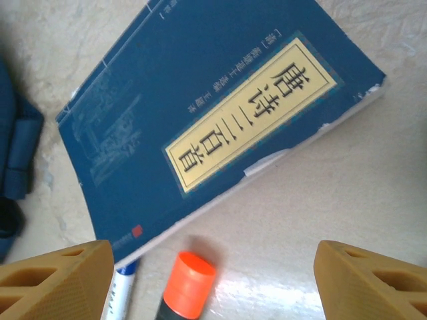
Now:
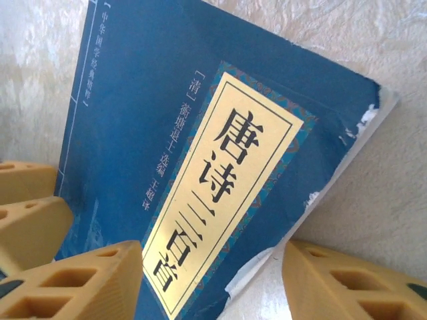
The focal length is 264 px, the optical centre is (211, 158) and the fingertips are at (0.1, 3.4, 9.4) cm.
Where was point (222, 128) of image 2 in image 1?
[280, 72]
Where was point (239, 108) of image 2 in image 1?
[298, 63]
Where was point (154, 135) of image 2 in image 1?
[221, 60]
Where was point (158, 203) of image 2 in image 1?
[205, 109]
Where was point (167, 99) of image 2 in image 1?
[243, 39]
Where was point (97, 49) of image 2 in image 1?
out of view
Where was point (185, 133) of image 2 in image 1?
[249, 67]
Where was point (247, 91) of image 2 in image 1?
[307, 54]
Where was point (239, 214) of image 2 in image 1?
[271, 127]
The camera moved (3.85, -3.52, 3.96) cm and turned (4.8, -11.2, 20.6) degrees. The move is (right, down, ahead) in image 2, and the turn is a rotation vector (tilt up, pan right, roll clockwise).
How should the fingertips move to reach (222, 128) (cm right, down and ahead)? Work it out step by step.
Same point in image 1: (280, 72)
Lens distortion: small
With the camera's turn undone = (280, 72) rotated by (-4.8, 11.2, -20.6) degrees = (302, 63)
Shift in x = 302 − 222 = 80 px
Pixels from centre = 302 − 211 = 91 px
Depth = (focal length × move right − pixels from centre × move ahead) / shift = (264 × 3.85 − 91 × 3.96) / 80 = (1016.4 − 360.36) / 80 = 656.04 / 80 = 8.2 cm
Right of the camera = (x − centre x) × depth / focal length = (222 − 211) × 8.2 / 264 = 0.3 cm
Down from the camera = (y − centre y) × depth / focal length = (128 − 158) × 8.2 / 264 = -0.9 cm
Offset = (right, down, depth) − fingertips = (0.3, -0.9, 8.2) − (0.1, 3.4, 9.4) = (0.2, -4.3, -1.2) cm
Between the fingers? no
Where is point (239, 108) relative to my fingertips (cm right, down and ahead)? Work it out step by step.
Same point in image 1: (298, 63)
Lens distortion: small
With the camera's turn undone = (298, 63) rotated by (-4.8, 11.2, -20.6) degrees = (316, 46)
Shift in x = 316 − 239 = 77 px
Pixels from centre = 316 − 211 = 105 px
Depth = (focal length × move right − pixels from centre × move ahead) / shift = (264 × 3.85 − 105 × 3.96) / 77 = (1016.4 − 415.8) / 77 = 600.6 / 77 = 7.8 cm
Right of the camera = (x − centre x) × depth / focal length = (239 − 211) × 7.8 / 264 = 0.8 cm
Down from the camera = (y − centre y) × depth / focal length = (108 − 158) × 7.8 / 264 = -1.5 cm
Offset = (right, down, depth) − fingertips = (0.8, -1.5, 7.8) − (0.1, 3.4, 9.4) = (0.7, -4.9, -1.6) cm
Between the fingers? no
